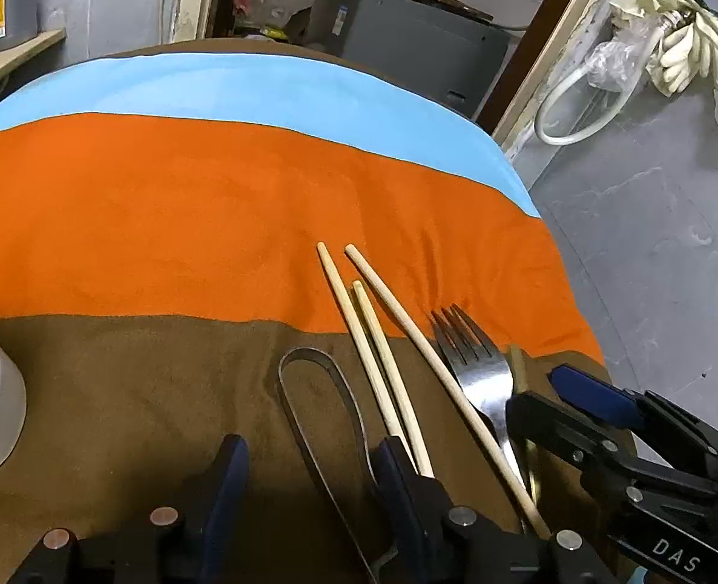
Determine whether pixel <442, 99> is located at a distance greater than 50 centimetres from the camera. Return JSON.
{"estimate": true}

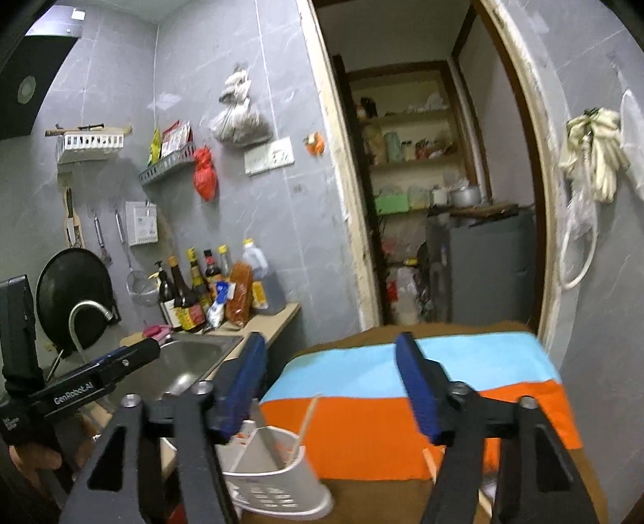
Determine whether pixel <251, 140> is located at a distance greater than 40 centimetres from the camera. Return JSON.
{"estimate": true}

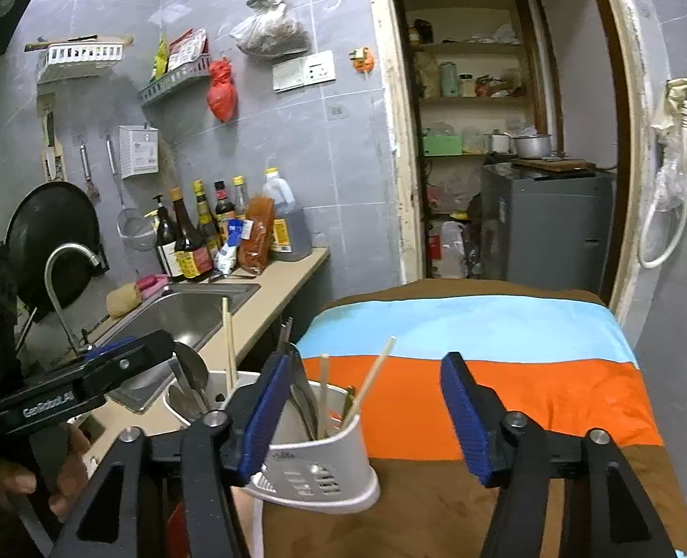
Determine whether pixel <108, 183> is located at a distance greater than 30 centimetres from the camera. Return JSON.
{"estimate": true}

